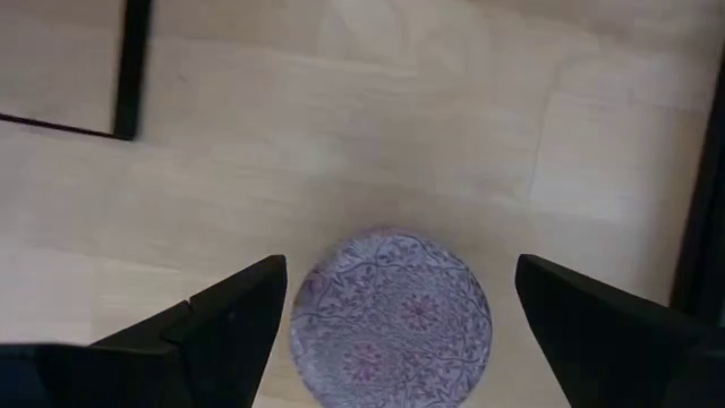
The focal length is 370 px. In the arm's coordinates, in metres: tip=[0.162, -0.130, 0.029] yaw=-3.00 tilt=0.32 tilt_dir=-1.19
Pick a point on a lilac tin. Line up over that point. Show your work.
Lilac tin: pixel (390, 308)
Spot straight below the gripper: (399, 263)
Offset right in the picture ≈ -0.002 m
Offset up in the picture ≈ -0.014 m
Picture right, in the arm's axes = (cos(yaw), sin(yaw)) = (cos(-3.00), sin(-3.00)) = (-0.990, -0.141)
Picture up, in the arm's axes = (-sin(yaw), cos(yaw)) = (0.141, -0.990)
Move = offset right × picture right + offset up × picture up = -0.002 × (-0.990, -0.141) + (-0.014) × (0.141, -0.990) = (0.000, 0.014) m
Goal = tip + move = (0.162, -0.130) + (0.000, 0.014) = (0.162, -0.116) m
Distance to move = √(0.000² + 0.014²) = 0.014 m
Lined up already (within 0.02 m)? 0.014 < 0.02, so yes
